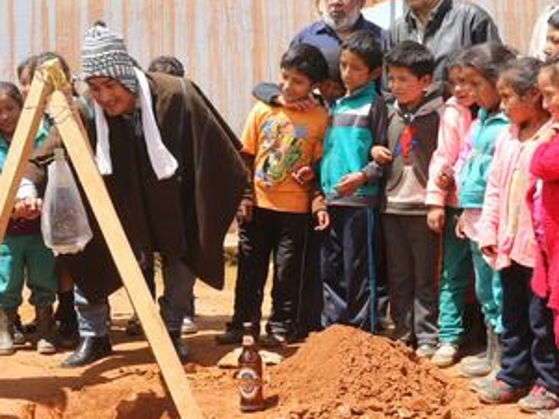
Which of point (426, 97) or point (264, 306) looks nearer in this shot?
point (426, 97)

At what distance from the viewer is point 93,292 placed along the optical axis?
5498 millimetres

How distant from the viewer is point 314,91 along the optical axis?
5.92 m

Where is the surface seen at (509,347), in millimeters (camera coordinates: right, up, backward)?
(1036, -626, -4735)

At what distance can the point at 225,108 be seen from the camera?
10.0 meters

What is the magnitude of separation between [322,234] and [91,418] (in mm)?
1834

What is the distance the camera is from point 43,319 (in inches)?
233

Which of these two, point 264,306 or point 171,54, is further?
point 171,54

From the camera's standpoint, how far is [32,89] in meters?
4.29

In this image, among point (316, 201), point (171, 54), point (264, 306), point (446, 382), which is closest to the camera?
point (446, 382)

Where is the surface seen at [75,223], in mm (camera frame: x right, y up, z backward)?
(-994, -68, -4931)

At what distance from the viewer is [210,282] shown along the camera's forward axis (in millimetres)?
5617

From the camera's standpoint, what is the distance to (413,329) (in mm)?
5656

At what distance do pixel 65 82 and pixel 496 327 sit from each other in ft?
7.44

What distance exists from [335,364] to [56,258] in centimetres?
192

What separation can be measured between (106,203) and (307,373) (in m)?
1.28

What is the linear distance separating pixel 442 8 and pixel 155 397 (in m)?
2.80

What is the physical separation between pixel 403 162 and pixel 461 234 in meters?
0.58

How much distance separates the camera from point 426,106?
546 cm

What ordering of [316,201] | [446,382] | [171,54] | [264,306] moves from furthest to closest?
1. [171,54]
2. [264,306]
3. [316,201]
4. [446,382]

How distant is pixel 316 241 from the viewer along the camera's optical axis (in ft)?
19.4

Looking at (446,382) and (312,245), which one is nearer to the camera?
(446,382)

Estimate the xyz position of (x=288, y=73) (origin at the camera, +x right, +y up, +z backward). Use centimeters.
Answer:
(5, 75, -570)
